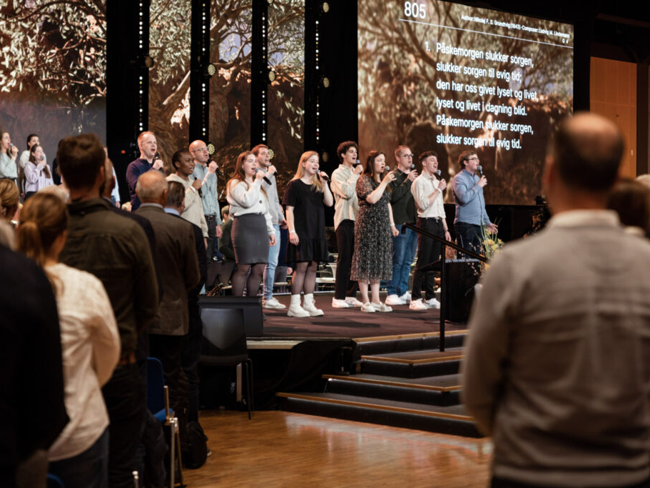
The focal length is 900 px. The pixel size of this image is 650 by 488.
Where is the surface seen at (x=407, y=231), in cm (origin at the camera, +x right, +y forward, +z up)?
(81, 875, 12)

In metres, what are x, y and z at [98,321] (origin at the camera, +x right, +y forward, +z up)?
(-0.59, 2.32, -0.20)

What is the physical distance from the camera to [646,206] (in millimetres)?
2132

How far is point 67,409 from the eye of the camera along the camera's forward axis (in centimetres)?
225

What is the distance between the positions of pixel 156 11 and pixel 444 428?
574 centimetres

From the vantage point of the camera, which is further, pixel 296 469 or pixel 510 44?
pixel 510 44

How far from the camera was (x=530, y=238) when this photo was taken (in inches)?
61.0

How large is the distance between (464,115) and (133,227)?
9.14 m

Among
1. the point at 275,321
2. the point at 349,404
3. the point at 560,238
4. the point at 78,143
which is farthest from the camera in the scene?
the point at 275,321

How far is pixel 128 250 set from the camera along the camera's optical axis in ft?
9.17

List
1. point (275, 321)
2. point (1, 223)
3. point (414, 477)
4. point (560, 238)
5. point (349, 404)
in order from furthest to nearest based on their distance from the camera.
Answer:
point (275, 321)
point (349, 404)
point (414, 477)
point (1, 223)
point (560, 238)

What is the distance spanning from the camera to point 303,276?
7863 mm

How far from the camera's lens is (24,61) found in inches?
338

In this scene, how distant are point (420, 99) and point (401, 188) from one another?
2.84 metres

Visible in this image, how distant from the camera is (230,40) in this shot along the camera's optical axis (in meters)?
9.89

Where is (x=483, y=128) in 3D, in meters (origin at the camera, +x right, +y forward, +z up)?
(2.06, 11.68, 1.51)

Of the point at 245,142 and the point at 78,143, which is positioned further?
the point at 245,142

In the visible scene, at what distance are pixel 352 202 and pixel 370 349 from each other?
205 cm

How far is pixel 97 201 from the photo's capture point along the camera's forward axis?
2753 millimetres

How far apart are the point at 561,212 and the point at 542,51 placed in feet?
37.8

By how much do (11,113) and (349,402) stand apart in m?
4.62

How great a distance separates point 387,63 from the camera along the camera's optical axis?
10.7m

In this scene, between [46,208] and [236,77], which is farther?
[236,77]
